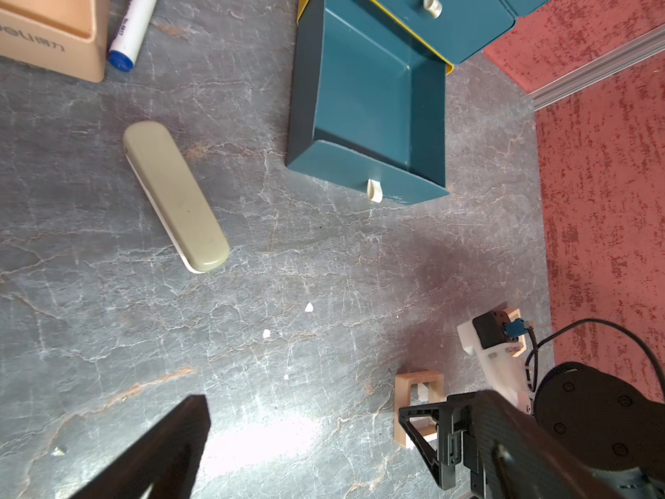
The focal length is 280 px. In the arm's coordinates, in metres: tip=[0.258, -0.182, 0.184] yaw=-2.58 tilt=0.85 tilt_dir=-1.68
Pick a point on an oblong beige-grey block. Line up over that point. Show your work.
Oblong beige-grey block: at (176, 196)
Going straight down, the gripper lands at: (221, 341)
Error right in the picture ≈ -0.046 m
Error up in the picture ≈ 0.098 m
Picture right, in the arm's axes = (cos(yaw), sin(yaw)) = (cos(-2.58), sin(-2.58)) = (-0.846, -0.533)
Picture up, in the arm's axes = (-sin(yaw), cos(yaw)) = (0.533, -0.846)
Move = error right × picture right + error up × picture up = -0.046 × (-0.846, -0.533) + 0.098 × (0.533, -0.846) = (0.091, -0.058) m
Target = tip + move = (0.258, -0.182) + (0.091, -0.058) = (0.349, -0.240) m
Distance to move = √(0.091² + (-0.058)²) = 0.108 m
Lined up to begin with (within 0.02 m)? 0.108 ≥ 0.02, so no
